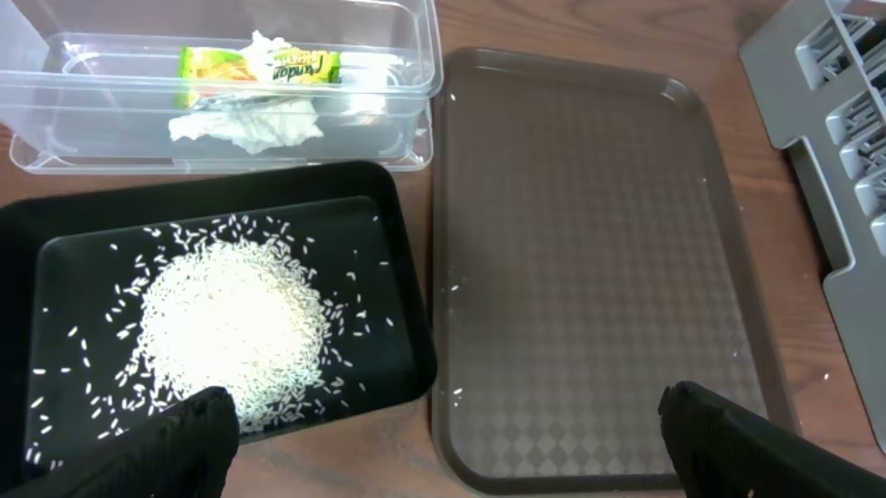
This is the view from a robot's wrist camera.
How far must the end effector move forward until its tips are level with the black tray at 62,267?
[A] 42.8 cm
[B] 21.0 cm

[B] 21.0 cm

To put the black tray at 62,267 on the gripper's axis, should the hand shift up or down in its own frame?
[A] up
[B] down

[B] down

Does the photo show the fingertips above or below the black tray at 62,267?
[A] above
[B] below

[B] below

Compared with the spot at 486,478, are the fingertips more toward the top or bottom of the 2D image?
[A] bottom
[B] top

[B] top

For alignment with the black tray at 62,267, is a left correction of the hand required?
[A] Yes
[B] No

[A] Yes

